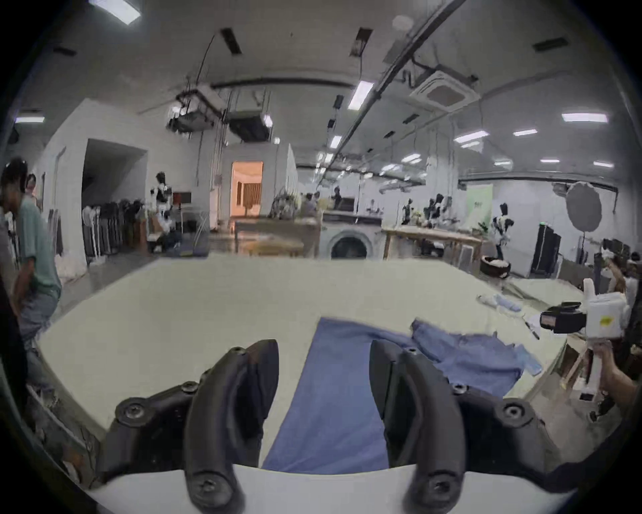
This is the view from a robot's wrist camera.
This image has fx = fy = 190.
Find which of the point at (173, 182) and the point at (425, 313) lies farther from the camera. Tell me briefly.
The point at (173, 182) is more distant.
Find which of the point at (226, 128) and the point at (287, 304) lies farther from the camera. Tell me briefly.
The point at (226, 128) is more distant.
Find which of the point at (257, 149) and the point at (393, 265) lies farther from the camera. Tell me briefly.
The point at (257, 149) is more distant.
Depth of the point at (462, 115) from the viewer? Tell me briefly.
About 16 ft.
Can you measure the point at (226, 128) to the point at (173, 182)? Tell me briefly.
My estimate is 9 ft.
How far apart, point to point, are the point at (257, 149) and the point at (393, 265)? Tell me briefly.
Around 21 ft.
